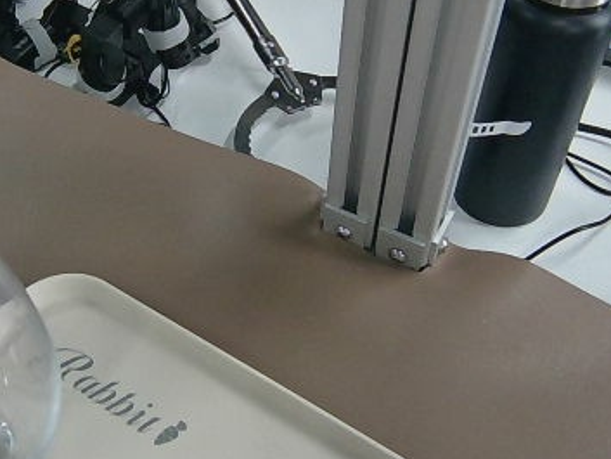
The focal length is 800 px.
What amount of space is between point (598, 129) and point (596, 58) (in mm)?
193

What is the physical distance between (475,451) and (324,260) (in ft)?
0.41

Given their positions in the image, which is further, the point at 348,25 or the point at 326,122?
the point at 326,122

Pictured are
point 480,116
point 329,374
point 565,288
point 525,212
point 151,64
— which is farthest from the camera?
point 151,64

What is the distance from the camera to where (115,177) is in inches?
19.23

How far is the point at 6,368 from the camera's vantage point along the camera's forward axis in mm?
212

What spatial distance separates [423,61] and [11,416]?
224 mm

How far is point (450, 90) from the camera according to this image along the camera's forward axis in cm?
35.5

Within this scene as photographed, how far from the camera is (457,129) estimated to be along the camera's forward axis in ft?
1.22

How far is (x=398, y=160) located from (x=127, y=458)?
19.3 cm

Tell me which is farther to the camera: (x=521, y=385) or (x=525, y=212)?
(x=525, y=212)

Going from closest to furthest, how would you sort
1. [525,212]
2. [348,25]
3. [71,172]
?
[348,25] → [71,172] → [525,212]

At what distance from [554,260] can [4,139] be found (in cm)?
39.0

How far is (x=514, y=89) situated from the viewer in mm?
520

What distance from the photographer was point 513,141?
55.0cm

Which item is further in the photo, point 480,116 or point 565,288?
point 480,116

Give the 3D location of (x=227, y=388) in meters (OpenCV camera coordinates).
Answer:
(-0.039, 0.079, 0.401)

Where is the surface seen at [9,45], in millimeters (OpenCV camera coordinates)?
(-258, -160, 671)

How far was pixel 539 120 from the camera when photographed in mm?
531

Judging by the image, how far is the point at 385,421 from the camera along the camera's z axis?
39.5 cm

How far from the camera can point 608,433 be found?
39.8cm

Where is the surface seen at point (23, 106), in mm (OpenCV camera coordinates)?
(-192, -84, 527)

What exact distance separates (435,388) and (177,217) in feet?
0.57
